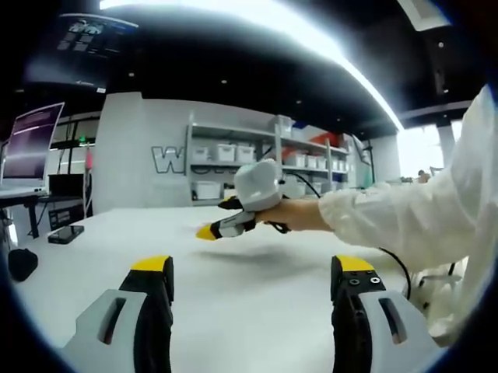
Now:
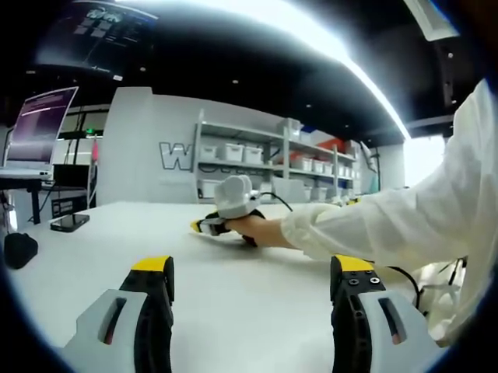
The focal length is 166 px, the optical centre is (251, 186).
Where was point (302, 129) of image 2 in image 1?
[293, 125]
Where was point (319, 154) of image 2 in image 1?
[312, 149]
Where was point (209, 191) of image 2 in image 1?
[204, 192]
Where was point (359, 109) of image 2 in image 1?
[350, 102]
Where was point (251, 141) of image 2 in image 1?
[243, 140]
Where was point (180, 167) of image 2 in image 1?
[174, 170]
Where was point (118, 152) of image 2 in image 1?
[111, 159]
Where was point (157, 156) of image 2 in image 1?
[150, 161]
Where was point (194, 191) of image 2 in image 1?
[189, 194]
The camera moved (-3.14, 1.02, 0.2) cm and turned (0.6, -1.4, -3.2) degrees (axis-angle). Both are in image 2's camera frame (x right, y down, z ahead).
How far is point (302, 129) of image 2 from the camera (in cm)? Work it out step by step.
Match in image 1: (293, 125)
Lens distortion: small
Without the rotation = (293, 125) rotated by (-0.6, 1.4, 3.2) degrees = (300, 129)
Parallax in x = 300 - 302 = -2 px, too small to triangulate
Depth ≈ 400.4 cm
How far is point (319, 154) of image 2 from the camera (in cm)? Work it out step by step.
Match in image 1: (312, 149)
Lens distortion: too large to triangulate
Depth ≈ 368.2 cm
